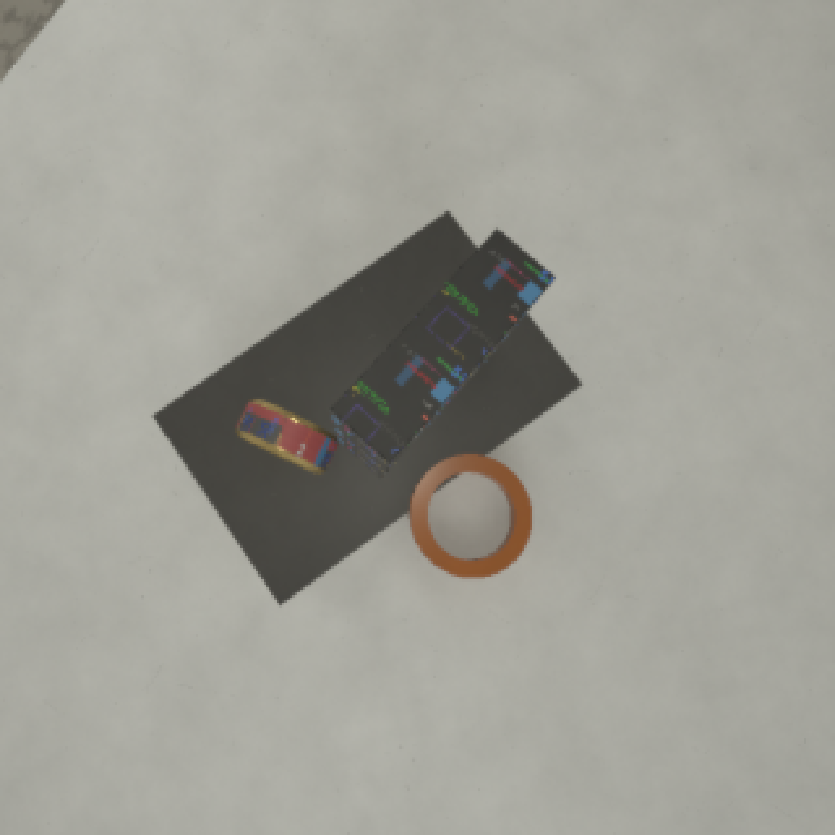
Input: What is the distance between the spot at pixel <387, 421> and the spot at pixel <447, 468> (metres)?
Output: ~0.23 meters
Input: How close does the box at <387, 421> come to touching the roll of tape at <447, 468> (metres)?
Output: ~0.03 meters
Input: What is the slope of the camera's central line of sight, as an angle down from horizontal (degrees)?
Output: ~83 degrees
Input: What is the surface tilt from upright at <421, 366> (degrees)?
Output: ~90 degrees
